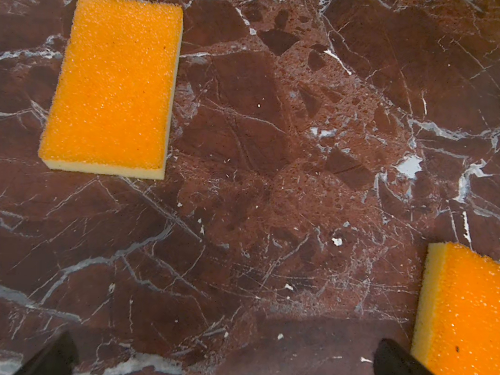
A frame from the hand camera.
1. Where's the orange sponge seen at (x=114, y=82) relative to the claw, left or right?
Left.
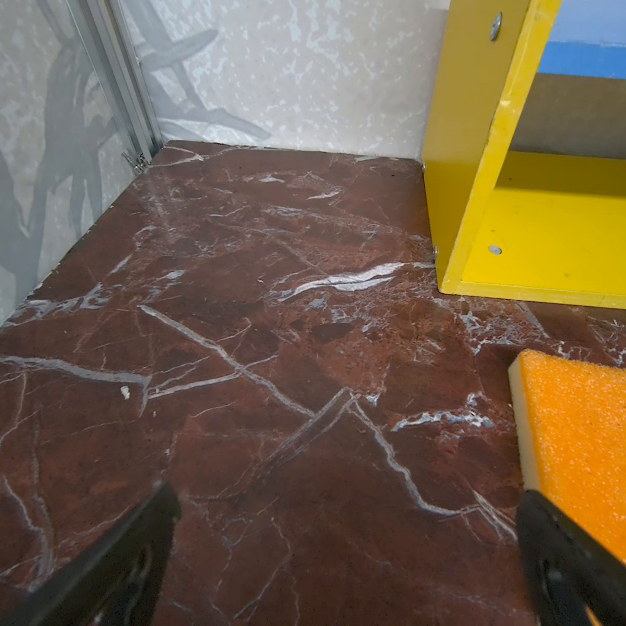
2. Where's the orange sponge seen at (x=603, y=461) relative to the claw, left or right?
Right.
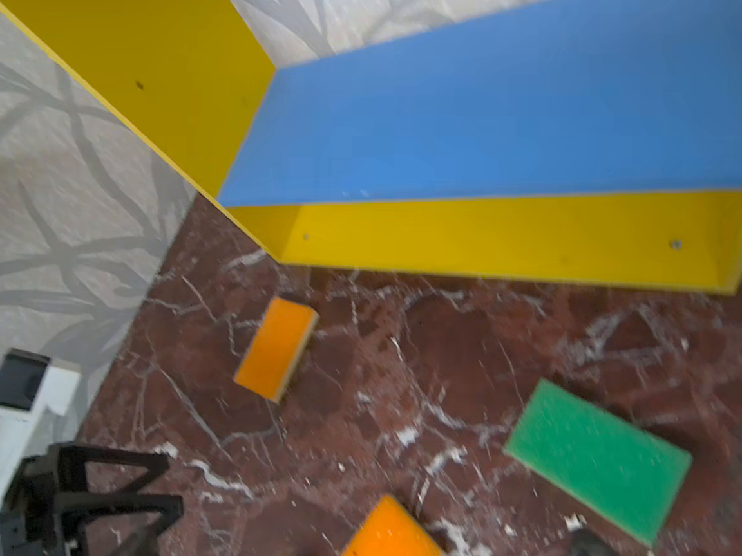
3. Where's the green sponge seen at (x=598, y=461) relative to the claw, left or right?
Right.
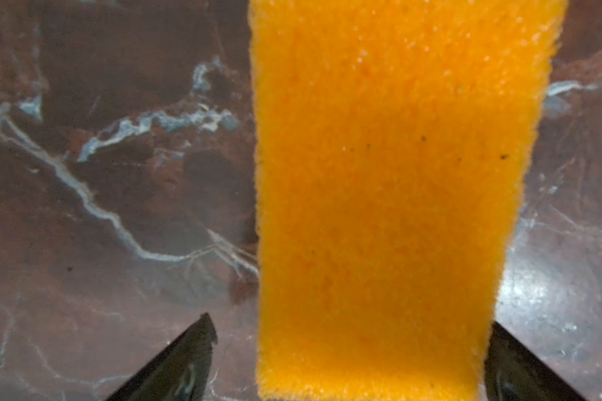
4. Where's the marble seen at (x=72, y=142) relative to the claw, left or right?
Left.
